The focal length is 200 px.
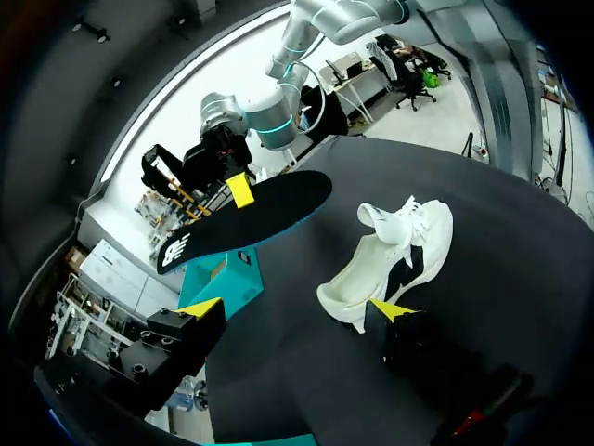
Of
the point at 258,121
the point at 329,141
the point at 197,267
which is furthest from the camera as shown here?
the point at 329,141

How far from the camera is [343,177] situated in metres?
0.663

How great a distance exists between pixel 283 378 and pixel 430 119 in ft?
8.904

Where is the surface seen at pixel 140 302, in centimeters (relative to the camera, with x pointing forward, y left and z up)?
(208.4, 230.6, -111.0)

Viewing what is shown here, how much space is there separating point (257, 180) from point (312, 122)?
1.270 m

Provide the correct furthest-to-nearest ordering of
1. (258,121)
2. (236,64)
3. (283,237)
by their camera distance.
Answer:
1. (236,64)
2. (283,237)
3. (258,121)

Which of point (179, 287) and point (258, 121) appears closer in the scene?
point (258, 121)

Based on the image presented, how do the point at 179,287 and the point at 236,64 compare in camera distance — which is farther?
the point at 179,287

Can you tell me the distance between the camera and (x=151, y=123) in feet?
7.218

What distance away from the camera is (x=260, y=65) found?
2.316 metres

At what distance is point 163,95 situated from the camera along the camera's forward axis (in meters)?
1.922

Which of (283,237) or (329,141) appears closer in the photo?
(283,237)

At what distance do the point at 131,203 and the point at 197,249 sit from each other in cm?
380.3

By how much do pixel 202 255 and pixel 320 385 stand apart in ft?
0.994

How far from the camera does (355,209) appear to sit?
1.710ft

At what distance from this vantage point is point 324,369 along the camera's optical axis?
290mm

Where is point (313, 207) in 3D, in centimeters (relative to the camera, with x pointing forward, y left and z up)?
(20.0, -1.8, 2.1)

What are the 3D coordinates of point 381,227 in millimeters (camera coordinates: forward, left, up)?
(240, -113, 1)

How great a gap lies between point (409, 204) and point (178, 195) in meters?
2.759

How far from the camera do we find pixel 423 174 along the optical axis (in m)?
0.422

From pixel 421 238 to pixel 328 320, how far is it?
237mm

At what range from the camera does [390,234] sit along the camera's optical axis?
0.245m

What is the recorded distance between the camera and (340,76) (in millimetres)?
2488
